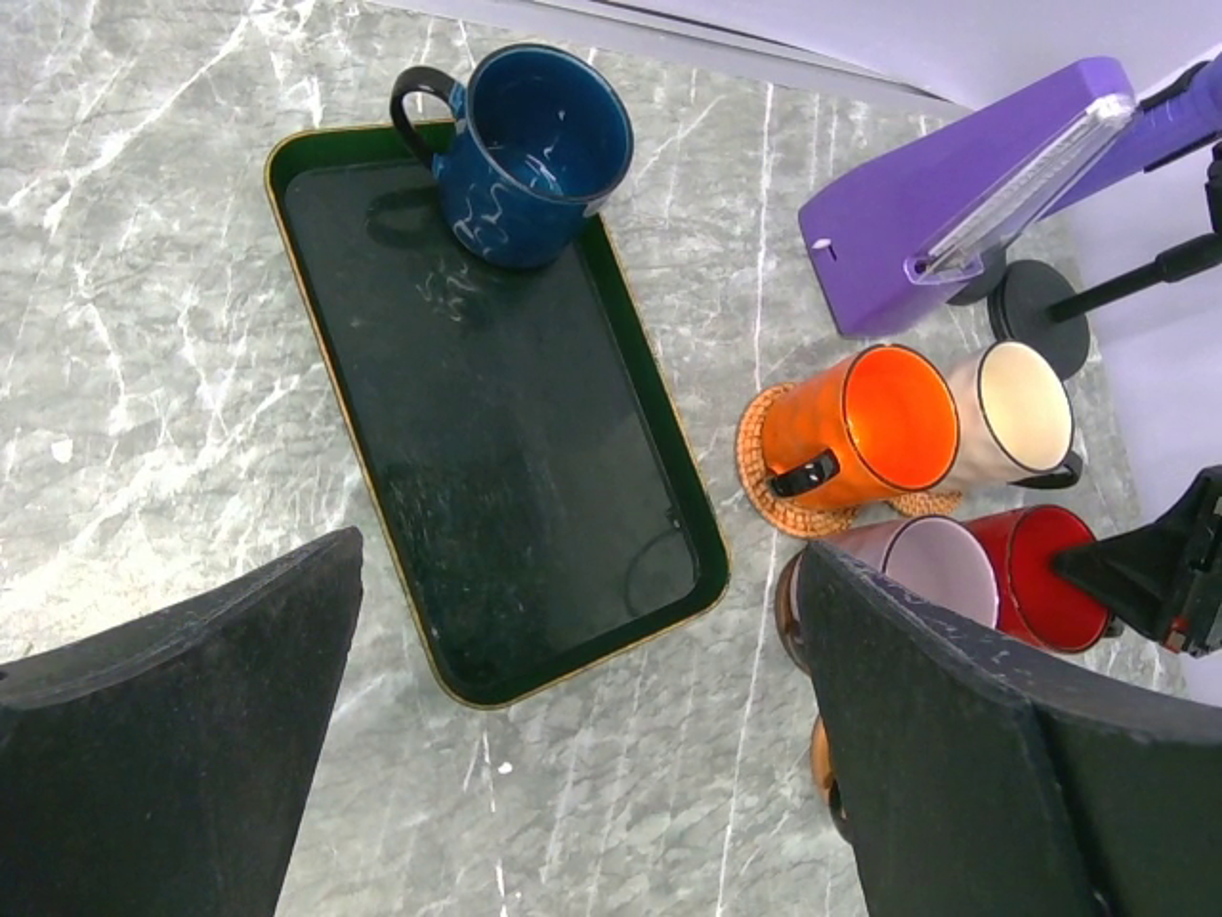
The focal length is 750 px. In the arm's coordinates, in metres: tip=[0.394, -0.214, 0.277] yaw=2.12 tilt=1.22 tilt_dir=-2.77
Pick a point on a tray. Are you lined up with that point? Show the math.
Tray: pixel (531, 476)
Where the gripper would land if lowered vertically: (377, 631)
Gap right in the image ≈ 0.075 m
Gap up in the image ≈ 0.089 m
Image right, in the arm's axes = (cos(yaw), sin(yaw)) = (cos(2.12), sin(2.12)) = (-0.522, 0.853)
Image up, in the arm's axes = (-sin(yaw), cos(yaw)) = (-0.853, -0.522)
Move = gap right × image right + gap up × image up = 0.075 × (-0.522, 0.853) + 0.089 × (-0.853, -0.522) = (-0.115, 0.018) m
New position = tip + move = (0.394, -0.214) + (-0.115, 0.018) = (0.279, -0.196) m
Distance to move = √((-0.115)² + 0.018²) = 0.116 m
Lined up (within 0.02 m)? 0.116 ≥ 0.02, so no
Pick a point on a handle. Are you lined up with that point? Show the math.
Handle: pixel (795, 482)
Where the gripper would land if lowered vertically: (377, 631)
Gap right in the image ≈ 0.201 m
Gap up in the image ≈ 0.082 m
Image right, in the arm's axes = (cos(yaw), sin(yaw)) = (cos(2.12), sin(2.12)) = (-0.522, 0.853)
Image up, in the arm's axes = (-sin(yaw), cos(yaw)) = (-0.853, -0.522)
Move = gap right × image right + gap up × image up = 0.201 × (-0.522, 0.853) + 0.082 × (-0.853, -0.522) = (-0.175, 0.129) m
New position = tip + move = (0.394, -0.214) + (-0.175, 0.129) = (0.219, -0.085) m
Distance to move = √((-0.175)² + 0.129²) = 0.217 m
Lined up (within 0.02 m)? 0.217 ≥ 0.02, so no
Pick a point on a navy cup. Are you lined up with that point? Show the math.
Navy cup: pixel (537, 157)
Where the gripper would land if lowered vertically: (377, 631)
Gap right in the image ≈ 0.059 m
Gap up in the image ≈ 0.273 m
Image right, in the arm's axes = (cos(yaw), sin(yaw)) = (cos(2.12), sin(2.12)) = (-0.522, 0.853)
Image up, in the arm's axes = (-sin(yaw), cos(yaw)) = (-0.853, -0.522)
Move = gap right × image right + gap up × image up = 0.059 × (-0.522, 0.853) + 0.273 × (-0.853, -0.522) = (-0.264, -0.092) m
New position = tip + move = (0.394, -0.214) + (-0.264, -0.092) = (0.130, -0.306) m
Distance to move = √((-0.264)² + (-0.092)²) = 0.280 m
Lined up (within 0.02 m)? 0.280 ≥ 0.02, so no
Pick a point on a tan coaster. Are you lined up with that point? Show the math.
Tan coaster: pixel (795, 520)
Where the gripper would land if lowered vertically: (377, 631)
Gap right in the image ≈ 0.254 m
Gap up in the image ≈ 0.079 m
Image right, in the arm's axes = (cos(yaw), sin(yaw)) = (cos(2.12), sin(2.12)) = (-0.522, 0.853)
Image up, in the arm's axes = (-sin(yaw), cos(yaw)) = (-0.853, -0.522)
Move = gap right × image right + gap up × image up = 0.254 × (-0.522, 0.853) + 0.079 × (-0.853, -0.522) = (-0.200, 0.175) m
New position = tip + move = (0.394, -0.214) + (-0.200, 0.175) = (0.194, -0.039) m
Distance to move = √((-0.200)² + 0.175²) = 0.266 m
Lined up (within 0.02 m)? 0.266 ≥ 0.02, so no
